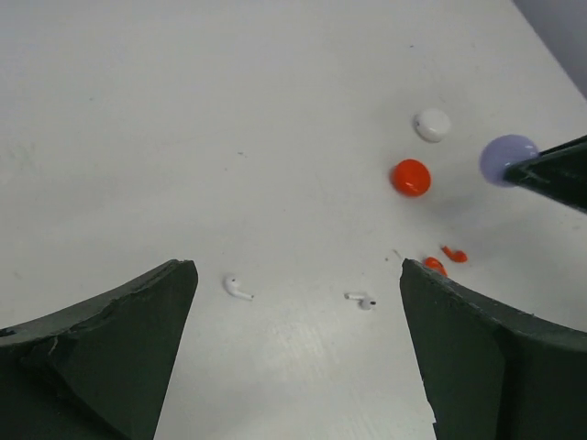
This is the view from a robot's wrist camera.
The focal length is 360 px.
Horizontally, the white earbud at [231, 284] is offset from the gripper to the left.
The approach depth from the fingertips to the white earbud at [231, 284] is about 100 millimetres.
